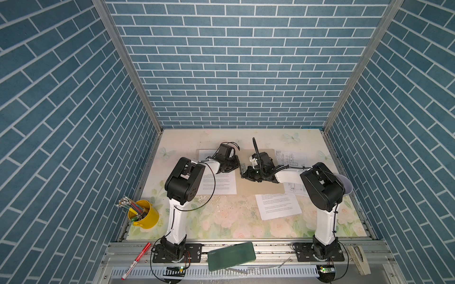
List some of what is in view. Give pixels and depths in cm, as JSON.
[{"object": "yellow pencil cup", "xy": [142, 214], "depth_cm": 73.2}, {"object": "coloured pencils bundle", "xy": [135, 211], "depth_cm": 75.6}, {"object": "green phone", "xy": [239, 253], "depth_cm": 73.6}]
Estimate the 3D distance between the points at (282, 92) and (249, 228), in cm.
77.8
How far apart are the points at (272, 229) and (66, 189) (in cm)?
81.3
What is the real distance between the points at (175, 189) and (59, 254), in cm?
42.0
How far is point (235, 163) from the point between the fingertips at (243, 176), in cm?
9.7
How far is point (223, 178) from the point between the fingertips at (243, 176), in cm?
11.4
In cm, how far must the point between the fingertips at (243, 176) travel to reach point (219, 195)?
16.8
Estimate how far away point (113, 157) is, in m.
0.795
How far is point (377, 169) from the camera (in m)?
0.814
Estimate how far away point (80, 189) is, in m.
0.629
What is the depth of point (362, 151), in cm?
91.2
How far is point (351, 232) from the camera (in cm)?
81.4
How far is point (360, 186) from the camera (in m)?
0.937
